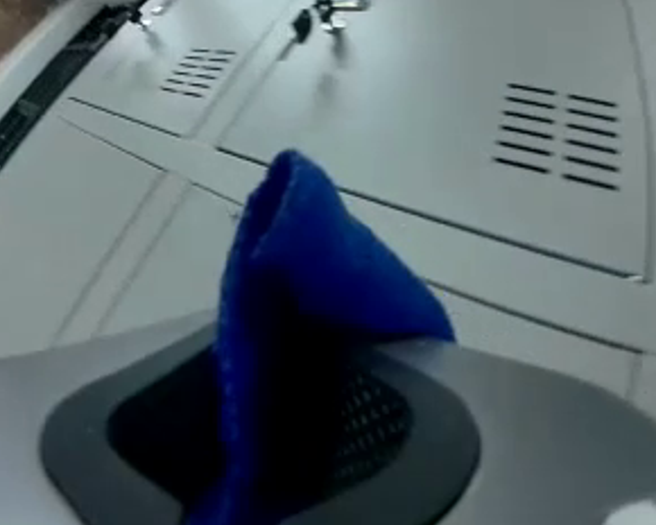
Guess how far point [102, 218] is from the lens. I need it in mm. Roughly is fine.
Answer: Approximately 231 millimetres.
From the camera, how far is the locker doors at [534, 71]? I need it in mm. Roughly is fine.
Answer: Approximately 178 millimetres.
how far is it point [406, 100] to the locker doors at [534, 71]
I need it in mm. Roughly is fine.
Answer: Approximately 85 millimetres.
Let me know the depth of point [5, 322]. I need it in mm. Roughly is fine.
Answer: Approximately 224 millimetres.
